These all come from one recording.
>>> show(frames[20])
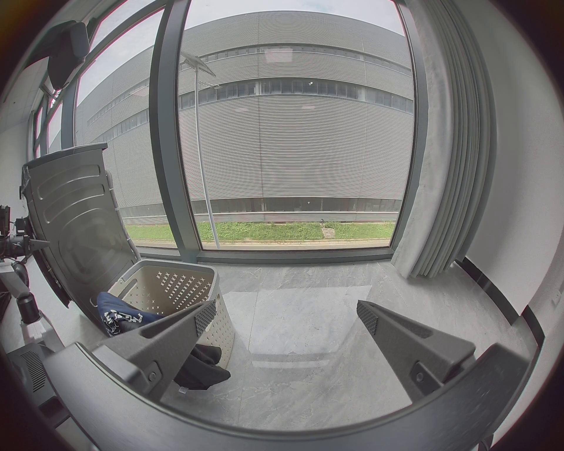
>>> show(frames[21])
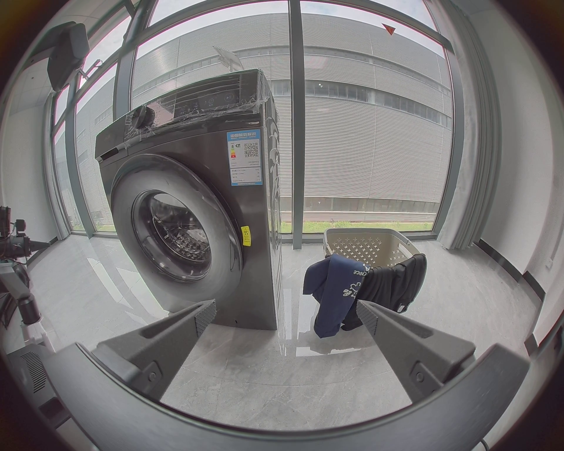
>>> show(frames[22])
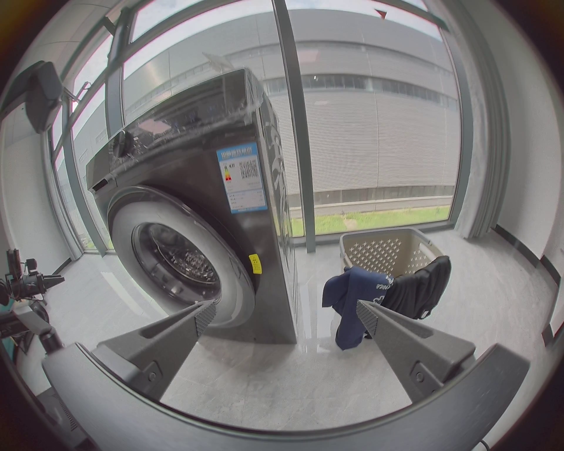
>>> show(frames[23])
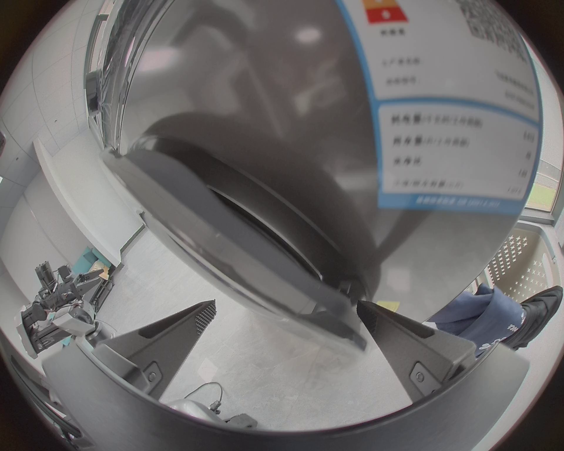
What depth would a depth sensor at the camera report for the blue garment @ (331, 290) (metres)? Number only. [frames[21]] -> 0.457
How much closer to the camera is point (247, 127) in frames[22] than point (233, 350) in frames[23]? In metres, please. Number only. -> 0.342
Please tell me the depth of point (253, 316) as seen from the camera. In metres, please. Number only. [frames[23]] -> 0.646
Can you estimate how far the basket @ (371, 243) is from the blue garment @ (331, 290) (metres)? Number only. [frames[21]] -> 0.382
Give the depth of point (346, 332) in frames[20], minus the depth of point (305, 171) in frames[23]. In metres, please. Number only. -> 0.495
